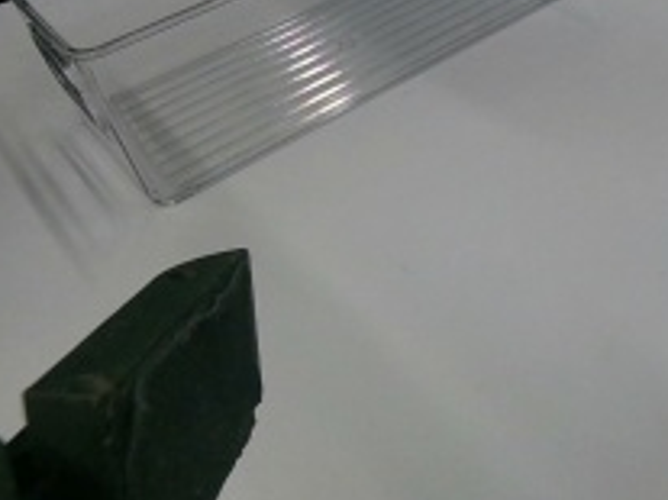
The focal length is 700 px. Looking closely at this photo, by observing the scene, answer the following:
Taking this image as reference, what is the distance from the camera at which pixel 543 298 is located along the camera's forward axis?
232mm

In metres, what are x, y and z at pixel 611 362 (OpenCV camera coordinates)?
(0.087, 0.036, 0.210)

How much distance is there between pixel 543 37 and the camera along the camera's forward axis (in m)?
0.341

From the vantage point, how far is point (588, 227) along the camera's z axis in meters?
0.250

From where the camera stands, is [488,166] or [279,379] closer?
[279,379]

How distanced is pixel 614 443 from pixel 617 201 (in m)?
0.102

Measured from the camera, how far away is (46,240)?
302 millimetres

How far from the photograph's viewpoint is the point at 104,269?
0.285 metres

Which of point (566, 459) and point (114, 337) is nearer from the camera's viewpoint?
point (114, 337)

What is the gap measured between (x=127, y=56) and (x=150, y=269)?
0.077m

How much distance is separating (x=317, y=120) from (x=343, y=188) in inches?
1.94

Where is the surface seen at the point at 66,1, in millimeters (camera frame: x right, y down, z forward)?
(-136, -129, 394)

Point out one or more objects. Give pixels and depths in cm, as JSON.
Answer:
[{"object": "tray", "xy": [269, 37], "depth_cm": 38.2}]

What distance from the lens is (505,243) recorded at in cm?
25.3

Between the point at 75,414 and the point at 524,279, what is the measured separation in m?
0.196

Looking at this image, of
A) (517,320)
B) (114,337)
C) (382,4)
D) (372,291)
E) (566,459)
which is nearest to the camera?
(114,337)

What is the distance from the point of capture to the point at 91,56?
0.254 m

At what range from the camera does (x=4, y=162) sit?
0.345 m
